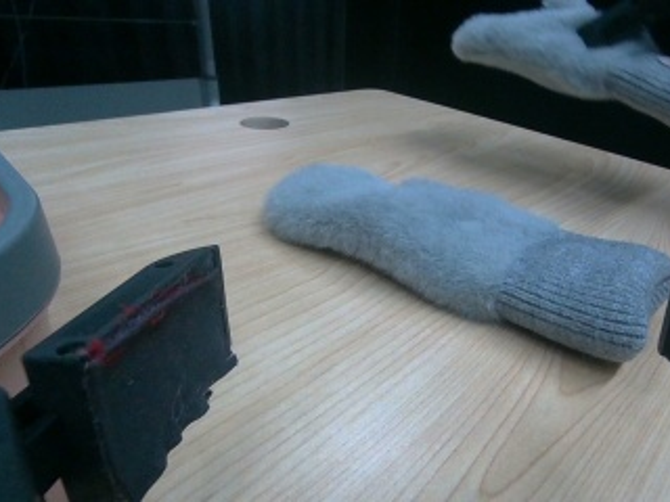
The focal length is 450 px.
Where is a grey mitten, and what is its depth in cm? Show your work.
Position in the image: (480, 256)
Edges: (273, 189), (653, 313)
Apparent span = sqrt((653 - 273)^2 + (313 - 189)^2) = 400 px
Real span ≈ 20.4 cm
Distance = focal length * real span / apparent span = 450 * 20.4 / 400 = 22.9 cm
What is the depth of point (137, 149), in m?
0.38
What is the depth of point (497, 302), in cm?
20.4
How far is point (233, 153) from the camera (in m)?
0.39
